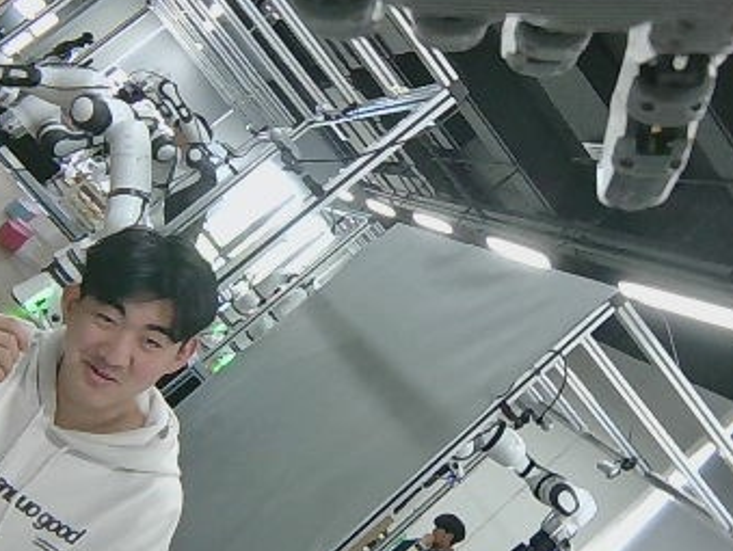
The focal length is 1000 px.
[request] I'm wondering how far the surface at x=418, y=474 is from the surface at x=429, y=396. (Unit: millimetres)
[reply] About 303 millimetres apart.
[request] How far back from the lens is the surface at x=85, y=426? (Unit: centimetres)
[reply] About 146.6 centimetres.
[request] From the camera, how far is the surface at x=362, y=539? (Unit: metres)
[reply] 2.383 metres.
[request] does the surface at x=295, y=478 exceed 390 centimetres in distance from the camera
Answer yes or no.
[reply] no
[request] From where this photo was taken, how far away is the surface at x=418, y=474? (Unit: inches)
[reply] 95.1 inches, roughly.
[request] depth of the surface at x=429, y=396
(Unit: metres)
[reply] Looks like 2.673 metres.
